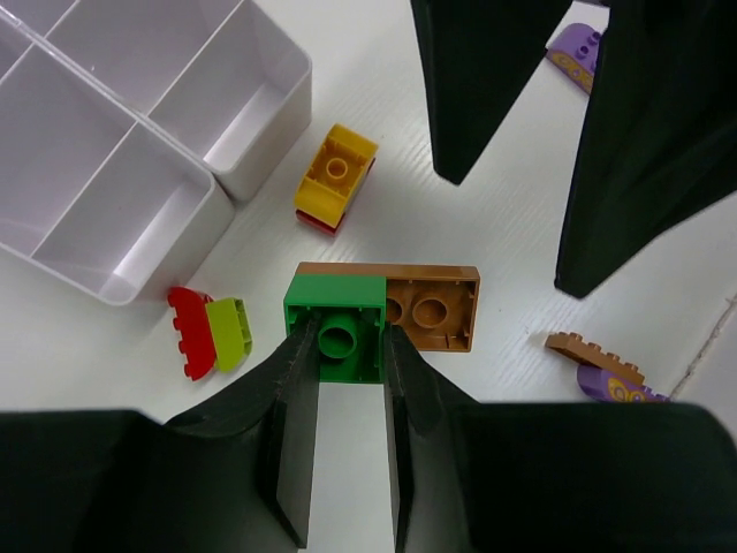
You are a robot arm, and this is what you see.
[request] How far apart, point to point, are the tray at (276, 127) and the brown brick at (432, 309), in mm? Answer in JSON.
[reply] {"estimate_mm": 185}
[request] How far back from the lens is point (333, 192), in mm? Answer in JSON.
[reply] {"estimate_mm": 282}
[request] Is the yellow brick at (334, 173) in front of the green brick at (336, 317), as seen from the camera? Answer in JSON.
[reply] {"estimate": false}
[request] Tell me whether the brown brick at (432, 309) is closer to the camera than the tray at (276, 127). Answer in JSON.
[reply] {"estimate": true}
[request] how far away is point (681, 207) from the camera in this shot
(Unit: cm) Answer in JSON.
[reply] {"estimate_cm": 11.8}
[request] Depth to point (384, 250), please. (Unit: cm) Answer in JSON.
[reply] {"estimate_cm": 34.2}
